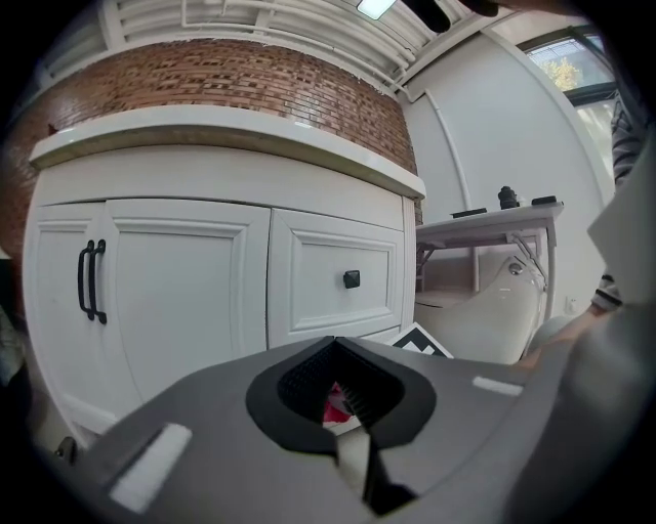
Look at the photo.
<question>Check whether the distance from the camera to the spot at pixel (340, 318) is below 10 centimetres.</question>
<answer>No</answer>
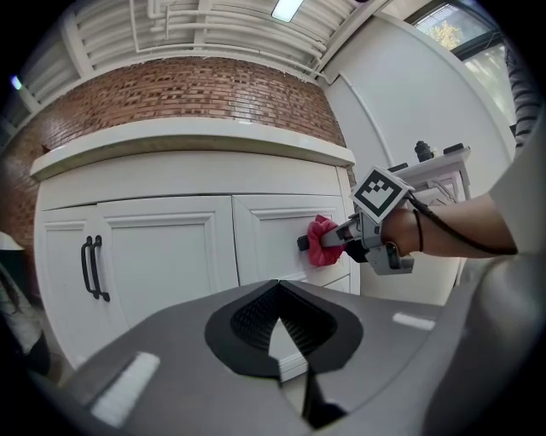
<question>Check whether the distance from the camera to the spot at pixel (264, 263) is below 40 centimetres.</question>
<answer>Yes</answer>
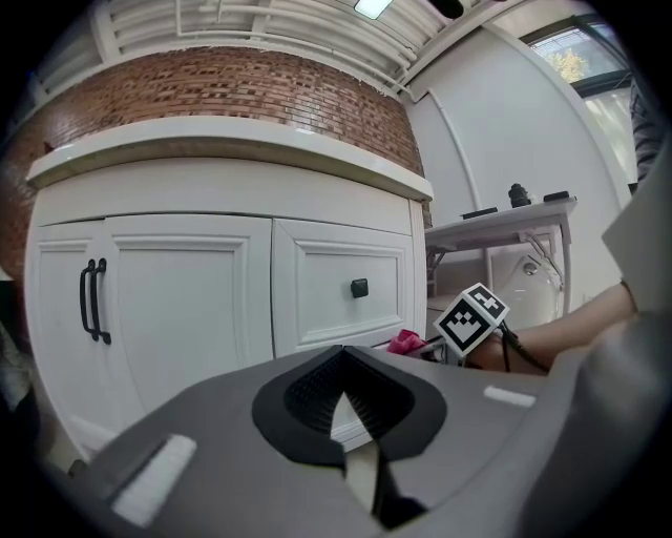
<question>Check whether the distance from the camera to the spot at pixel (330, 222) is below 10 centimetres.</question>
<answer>No</answer>
